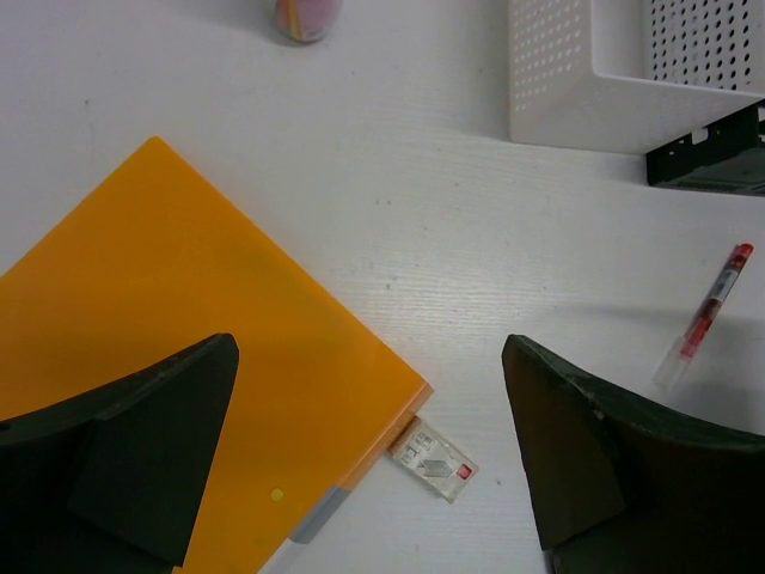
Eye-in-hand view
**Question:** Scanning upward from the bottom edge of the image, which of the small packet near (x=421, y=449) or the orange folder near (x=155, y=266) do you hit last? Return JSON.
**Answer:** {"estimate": "the orange folder"}

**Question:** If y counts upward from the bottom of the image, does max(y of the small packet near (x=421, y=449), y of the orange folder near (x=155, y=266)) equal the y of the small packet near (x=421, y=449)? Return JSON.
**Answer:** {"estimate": "no"}

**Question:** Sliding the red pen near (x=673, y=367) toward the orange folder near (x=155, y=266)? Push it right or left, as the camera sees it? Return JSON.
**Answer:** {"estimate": "left"}

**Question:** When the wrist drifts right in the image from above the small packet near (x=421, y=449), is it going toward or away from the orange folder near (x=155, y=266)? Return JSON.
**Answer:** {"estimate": "away from"}

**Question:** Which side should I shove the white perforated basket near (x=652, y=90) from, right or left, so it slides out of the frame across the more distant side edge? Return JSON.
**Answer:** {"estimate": "right"}

